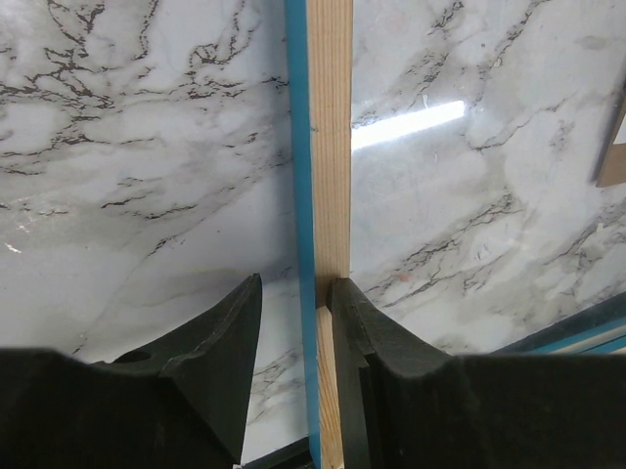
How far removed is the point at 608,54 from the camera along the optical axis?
17.6 centimetres

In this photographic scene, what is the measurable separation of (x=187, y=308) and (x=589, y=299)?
275 mm

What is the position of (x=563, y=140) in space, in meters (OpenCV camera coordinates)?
(0.125, -0.050, 0.190)

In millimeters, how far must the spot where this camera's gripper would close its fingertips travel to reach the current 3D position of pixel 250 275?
22

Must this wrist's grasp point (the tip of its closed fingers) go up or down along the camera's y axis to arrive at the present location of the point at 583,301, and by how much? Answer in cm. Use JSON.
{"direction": "down", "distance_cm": 2.6}

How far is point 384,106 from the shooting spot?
0.480 ft

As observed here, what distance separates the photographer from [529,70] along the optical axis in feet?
0.54

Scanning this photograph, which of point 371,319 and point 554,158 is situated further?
point 554,158

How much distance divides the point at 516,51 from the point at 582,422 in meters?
0.17

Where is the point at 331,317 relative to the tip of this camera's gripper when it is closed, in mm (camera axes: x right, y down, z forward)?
(13, 13, 9)

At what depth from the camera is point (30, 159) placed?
0.11 meters

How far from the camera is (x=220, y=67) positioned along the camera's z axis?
4.71 inches

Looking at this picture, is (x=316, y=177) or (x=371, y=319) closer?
(x=371, y=319)

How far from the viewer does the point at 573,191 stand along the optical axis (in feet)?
0.69

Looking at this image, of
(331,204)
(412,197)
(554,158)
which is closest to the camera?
(331,204)

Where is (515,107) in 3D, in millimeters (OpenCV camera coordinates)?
(90, -59, 170)

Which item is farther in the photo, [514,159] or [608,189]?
[608,189]

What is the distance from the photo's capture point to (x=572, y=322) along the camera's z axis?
0.28m

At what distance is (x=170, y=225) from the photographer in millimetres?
136

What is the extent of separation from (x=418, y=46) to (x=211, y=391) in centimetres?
13.4

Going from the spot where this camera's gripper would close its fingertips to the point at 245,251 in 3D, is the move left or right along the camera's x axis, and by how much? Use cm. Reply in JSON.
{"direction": "left", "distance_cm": 2.2}

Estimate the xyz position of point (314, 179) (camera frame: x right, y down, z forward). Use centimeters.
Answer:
(0.0, -2.0, 13.1)

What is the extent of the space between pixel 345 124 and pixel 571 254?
194 mm

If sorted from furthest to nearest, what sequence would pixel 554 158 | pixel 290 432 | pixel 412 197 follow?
pixel 290 432 > pixel 554 158 > pixel 412 197

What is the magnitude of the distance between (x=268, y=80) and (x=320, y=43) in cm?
2.2

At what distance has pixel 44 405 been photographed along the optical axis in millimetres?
34

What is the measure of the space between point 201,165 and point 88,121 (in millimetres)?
35
